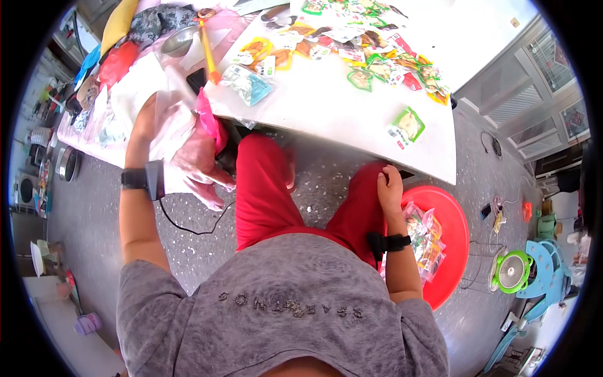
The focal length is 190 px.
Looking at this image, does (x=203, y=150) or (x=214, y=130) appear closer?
(x=214, y=130)

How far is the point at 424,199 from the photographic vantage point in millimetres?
904

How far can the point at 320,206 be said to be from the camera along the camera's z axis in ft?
2.915

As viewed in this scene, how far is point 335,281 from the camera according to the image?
0.736ft

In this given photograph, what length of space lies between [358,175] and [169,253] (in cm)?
99.2

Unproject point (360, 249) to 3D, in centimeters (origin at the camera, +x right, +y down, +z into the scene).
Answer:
(14.4, 14.9, 44.2)

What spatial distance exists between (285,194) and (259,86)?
29.2 cm

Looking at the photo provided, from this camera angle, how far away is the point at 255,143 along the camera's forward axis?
0.468 meters

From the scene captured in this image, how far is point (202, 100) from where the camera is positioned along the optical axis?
0.442 m

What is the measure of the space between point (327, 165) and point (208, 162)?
0.561 m

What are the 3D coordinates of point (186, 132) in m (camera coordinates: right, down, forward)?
(-0.331, -0.160, 0.460)

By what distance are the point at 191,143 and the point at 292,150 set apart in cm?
48.9

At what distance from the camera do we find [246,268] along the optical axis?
0.230 m

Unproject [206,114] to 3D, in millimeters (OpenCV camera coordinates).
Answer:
(-253, -197, 438)

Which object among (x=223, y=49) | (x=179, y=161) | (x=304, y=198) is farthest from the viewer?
(x=304, y=198)

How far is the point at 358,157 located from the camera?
922mm

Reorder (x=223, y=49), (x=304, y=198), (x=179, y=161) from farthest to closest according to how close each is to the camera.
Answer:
(x=304, y=198) > (x=223, y=49) > (x=179, y=161)

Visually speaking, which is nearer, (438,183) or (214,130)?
(214,130)

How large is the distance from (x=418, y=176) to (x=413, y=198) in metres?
0.358

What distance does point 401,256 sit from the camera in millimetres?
360

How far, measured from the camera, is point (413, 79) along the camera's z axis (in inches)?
19.04

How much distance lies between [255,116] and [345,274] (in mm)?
391
